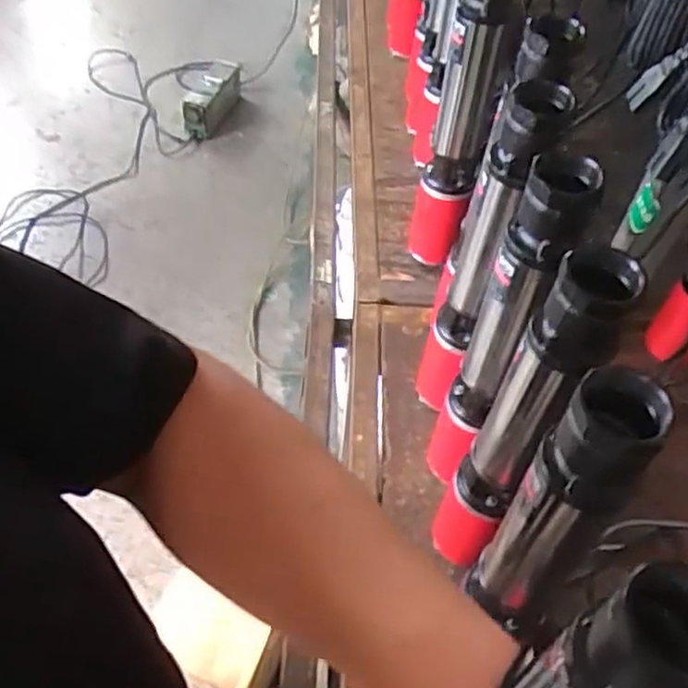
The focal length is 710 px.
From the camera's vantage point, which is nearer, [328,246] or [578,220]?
[578,220]

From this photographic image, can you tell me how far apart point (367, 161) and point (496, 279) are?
2.094ft

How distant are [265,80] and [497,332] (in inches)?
92.99

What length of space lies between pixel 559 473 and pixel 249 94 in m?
2.356

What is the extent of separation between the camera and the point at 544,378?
20.69 inches

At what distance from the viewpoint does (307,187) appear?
225.2 centimetres

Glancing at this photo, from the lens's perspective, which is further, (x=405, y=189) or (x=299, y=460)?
(x=405, y=189)

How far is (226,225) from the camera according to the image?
7.112 feet

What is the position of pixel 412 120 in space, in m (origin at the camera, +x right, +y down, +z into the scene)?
(0.122, -0.397, 1.262)

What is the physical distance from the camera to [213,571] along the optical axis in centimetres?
39.0

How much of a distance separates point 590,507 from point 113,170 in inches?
88.94

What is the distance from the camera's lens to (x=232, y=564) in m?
0.384

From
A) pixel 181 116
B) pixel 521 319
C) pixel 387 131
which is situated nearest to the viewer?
pixel 521 319

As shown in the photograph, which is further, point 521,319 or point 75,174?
point 75,174

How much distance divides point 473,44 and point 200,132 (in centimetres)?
174.1

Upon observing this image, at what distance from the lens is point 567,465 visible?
1.445 feet

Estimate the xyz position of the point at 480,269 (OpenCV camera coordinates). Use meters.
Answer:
(0.137, -0.075, 0.715)

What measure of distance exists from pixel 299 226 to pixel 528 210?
5.278 ft

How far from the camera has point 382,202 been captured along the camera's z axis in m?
1.161

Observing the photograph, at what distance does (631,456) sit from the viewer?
1.289 ft

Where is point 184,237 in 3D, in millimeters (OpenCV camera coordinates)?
(-491, -329, 2185)

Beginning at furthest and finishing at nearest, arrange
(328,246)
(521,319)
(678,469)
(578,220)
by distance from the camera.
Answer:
(328,246) > (678,469) > (521,319) > (578,220)

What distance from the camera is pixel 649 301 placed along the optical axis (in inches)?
37.42
